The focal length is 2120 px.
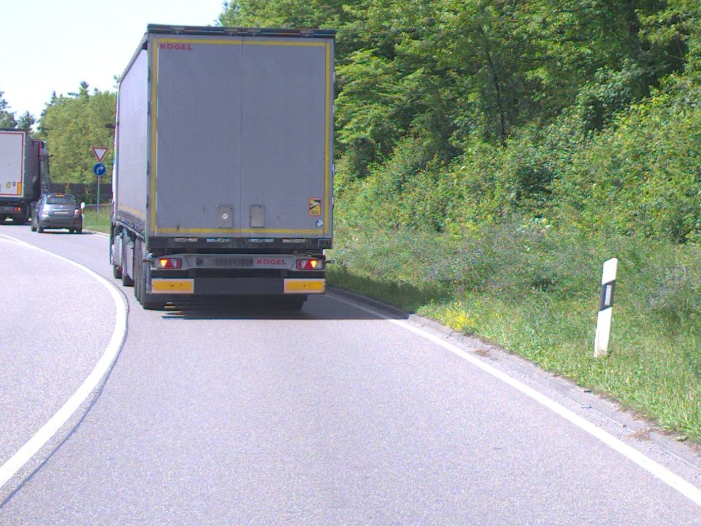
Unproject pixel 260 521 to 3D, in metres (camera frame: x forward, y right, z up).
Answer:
(10.48, -0.44, -1.26)

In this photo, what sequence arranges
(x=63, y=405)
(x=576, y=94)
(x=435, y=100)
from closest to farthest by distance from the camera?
1. (x=63, y=405)
2. (x=576, y=94)
3. (x=435, y=100)

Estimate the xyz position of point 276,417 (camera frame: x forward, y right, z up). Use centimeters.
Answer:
(1557, -54, -112)

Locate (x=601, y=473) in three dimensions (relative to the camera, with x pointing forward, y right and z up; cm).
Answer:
(1223, 145, -121)

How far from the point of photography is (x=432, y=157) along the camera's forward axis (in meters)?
52.4

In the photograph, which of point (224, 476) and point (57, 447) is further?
point (57, 447)

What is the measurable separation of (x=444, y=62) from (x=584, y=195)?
1639cm

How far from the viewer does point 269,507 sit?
1090cm

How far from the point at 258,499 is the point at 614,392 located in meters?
5.97

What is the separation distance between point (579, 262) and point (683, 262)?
3.46 meters

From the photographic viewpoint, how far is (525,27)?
4452 cm

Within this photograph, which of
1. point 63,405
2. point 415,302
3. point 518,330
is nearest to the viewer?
point 63,405

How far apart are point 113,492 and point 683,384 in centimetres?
587

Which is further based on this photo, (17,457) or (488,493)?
(17,457)

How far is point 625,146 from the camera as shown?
3288 centimetres

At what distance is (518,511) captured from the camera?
10.8m

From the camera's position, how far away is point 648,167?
32.1 m

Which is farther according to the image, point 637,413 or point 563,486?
point 637,413

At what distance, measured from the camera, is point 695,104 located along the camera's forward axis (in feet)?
104

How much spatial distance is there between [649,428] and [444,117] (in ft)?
126

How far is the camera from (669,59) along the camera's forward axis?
127 ft

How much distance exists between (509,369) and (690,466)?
758 cm

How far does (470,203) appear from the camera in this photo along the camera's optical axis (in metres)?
46.5
